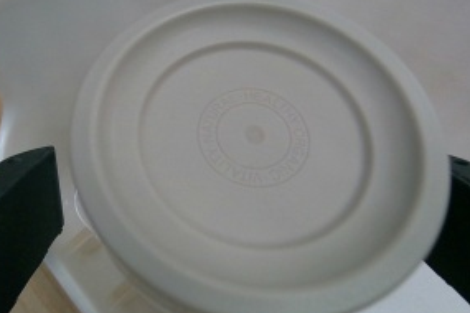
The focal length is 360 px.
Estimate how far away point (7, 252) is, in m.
0.068
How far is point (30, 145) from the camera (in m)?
0.124
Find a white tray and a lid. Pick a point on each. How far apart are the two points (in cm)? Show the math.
White tray: pixel (452, 12), depth ≈ 11.6 cm
Lid: pixel (261, 165), depth ≈ 7.7 cm
Difference in the image plane ≈ 8.4 cm
Depth difference = 11.6 − 7.7 = 3.9 cm
Total distance = √(difference in the image plane² + depth difference²) = √(8.4² + 3.9²) = 9.3 cm
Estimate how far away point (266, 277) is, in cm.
6.3
